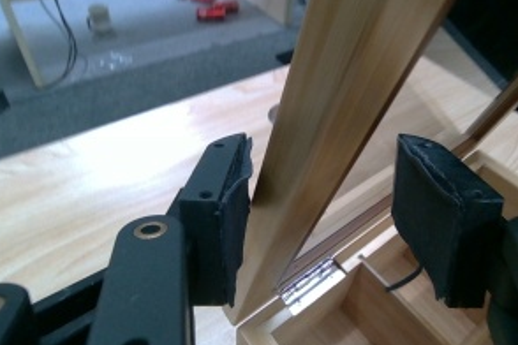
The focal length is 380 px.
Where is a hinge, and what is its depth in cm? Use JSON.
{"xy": [303, 291], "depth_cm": 20.8}
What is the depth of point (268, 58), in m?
1.749
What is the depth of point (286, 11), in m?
1.980
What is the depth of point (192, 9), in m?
2.050
